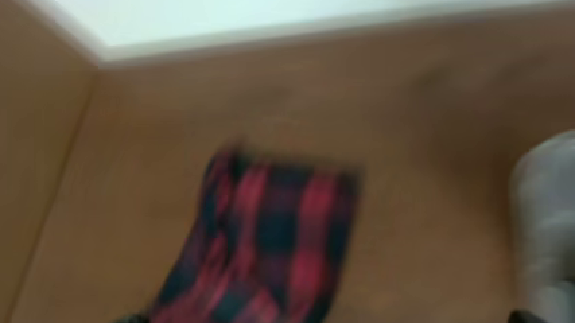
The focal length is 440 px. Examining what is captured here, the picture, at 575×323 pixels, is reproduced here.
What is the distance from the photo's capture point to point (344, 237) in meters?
0.46

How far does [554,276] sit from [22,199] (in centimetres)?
66.6

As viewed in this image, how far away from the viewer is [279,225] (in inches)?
19.29

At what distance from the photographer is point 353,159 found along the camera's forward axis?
1.624 feet

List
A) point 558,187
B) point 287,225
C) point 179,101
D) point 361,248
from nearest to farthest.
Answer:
1. point 558,187
2. point 361,248
3. point 287,225
4. point 179,101

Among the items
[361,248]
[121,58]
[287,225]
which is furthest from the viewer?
[121,58]

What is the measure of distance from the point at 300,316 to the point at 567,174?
274mm

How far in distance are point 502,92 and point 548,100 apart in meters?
0.04

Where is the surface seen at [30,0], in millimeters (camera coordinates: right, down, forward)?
(-367, -230, 656)

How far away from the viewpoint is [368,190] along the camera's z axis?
47.2 centimetres

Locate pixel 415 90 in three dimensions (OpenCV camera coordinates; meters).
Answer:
(0.148, -0.081, 0.499)

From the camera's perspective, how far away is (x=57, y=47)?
27.30 inches

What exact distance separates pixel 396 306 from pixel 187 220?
27.9cm

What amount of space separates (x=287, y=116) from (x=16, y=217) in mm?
408

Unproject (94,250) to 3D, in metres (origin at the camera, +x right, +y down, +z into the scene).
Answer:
(-0.257, 0.120, 0.596)

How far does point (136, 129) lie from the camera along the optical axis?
0.66 metres

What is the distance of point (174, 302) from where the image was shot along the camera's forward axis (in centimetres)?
48.8

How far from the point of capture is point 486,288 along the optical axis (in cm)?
38.4

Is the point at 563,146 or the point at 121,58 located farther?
the point at 121,58

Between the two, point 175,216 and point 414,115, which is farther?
point 175,216

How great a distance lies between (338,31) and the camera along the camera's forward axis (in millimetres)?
581

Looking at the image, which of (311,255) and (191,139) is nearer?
(311,255)

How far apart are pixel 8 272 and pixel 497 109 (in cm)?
65.9
